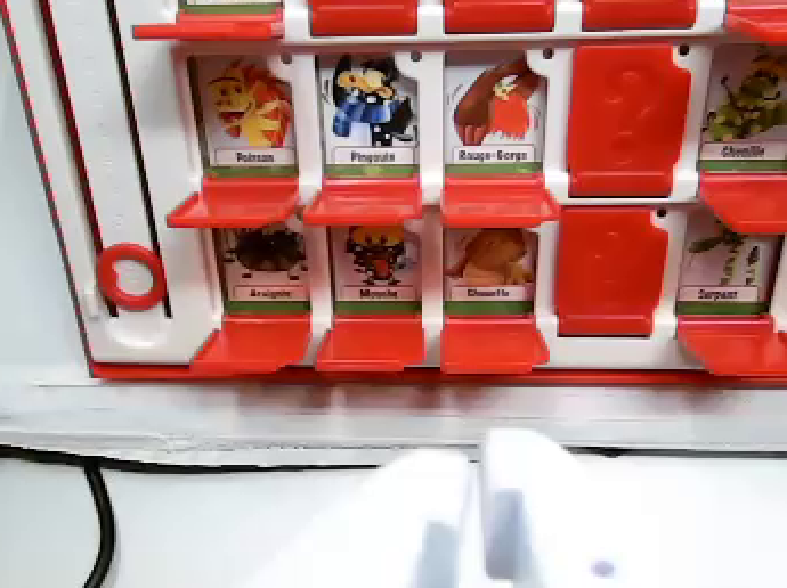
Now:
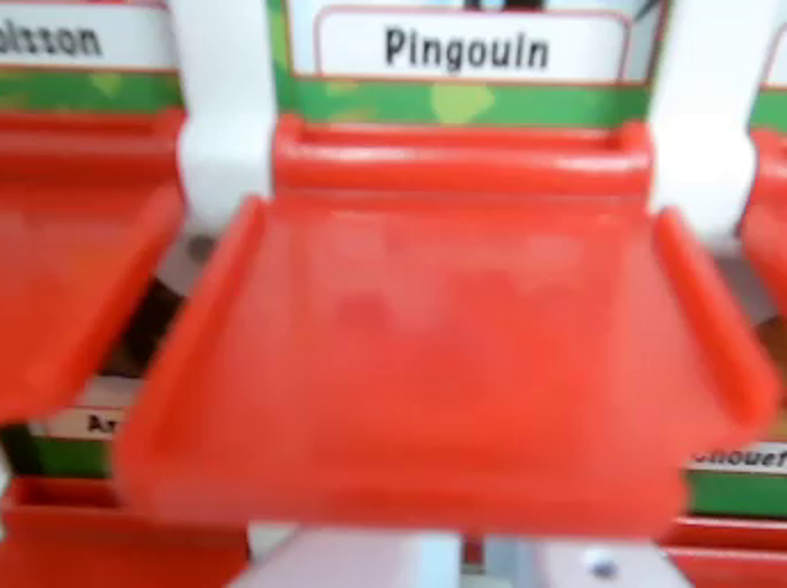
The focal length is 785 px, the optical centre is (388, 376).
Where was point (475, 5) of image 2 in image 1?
[374, 145]
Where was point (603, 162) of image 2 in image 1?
[408, 181]
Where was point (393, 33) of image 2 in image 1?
[353, 152]
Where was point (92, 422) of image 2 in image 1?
[252, 293]
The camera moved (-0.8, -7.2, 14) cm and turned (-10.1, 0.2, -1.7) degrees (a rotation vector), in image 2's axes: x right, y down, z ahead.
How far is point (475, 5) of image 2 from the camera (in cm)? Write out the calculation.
Match in image 1: (374, 145)
Lens distortion: small
Corrected for the turn = (374, 145) rotated by (10.1, -0.2, 1.7) degrees = (380, -16)
Parallax in x = 380 − 475 = -95 px
Pixels from centre = 380 − 388 = -8 px
Depth = (focal length × move right − pixels from centre × move ahead) ÷ parallax = (785 × (-0.8) − (-8) × 14) ÷ (-95) = (-628 − (-112)) ÷ (-95) = -516 ÷ (-95) = 5.4 cm
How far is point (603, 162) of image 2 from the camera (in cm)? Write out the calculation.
Match in image 1: (408, 181)
Lens distortion: small
Corrected for the turn = (408, 181) rotated by (10.1, -0.2, 1.7) degrees = (415, 26)
Parallax in x = 415 − 603 = -188 px
Pixels from centre = 415 − 388 = 27 px
Depth = (focal length × move right − pixels from centre × move ahead) ÷ parallax = (785 × (-0.8) − 27 × 14) ÷ (-188) = (-628 − 378) ÷ (-188) = -1006 ÷ (-188) = 5.4 cm
